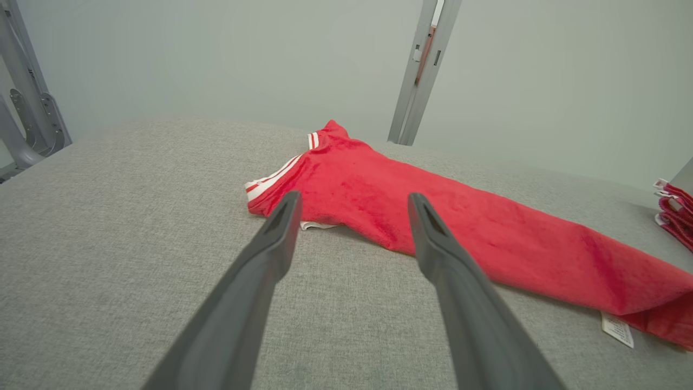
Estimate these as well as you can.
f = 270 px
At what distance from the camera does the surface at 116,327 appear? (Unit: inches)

6.3 in

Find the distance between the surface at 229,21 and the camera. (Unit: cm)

61.5 cm

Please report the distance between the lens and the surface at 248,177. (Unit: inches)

11.8 in

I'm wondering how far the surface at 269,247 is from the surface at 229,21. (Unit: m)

0.719 m

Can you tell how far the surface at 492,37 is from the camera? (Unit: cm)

62.2 cm

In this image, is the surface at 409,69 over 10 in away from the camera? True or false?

true

